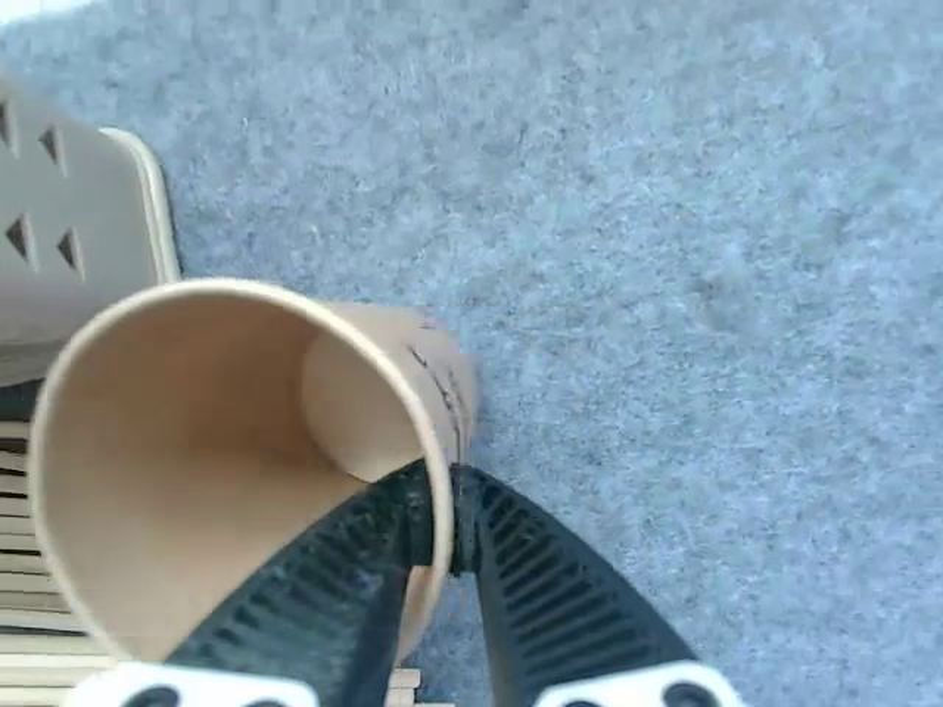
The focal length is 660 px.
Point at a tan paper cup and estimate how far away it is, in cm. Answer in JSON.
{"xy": [243, 413], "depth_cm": 16.8}
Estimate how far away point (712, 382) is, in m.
0.201
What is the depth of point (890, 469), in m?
0.198
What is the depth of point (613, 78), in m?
0.200
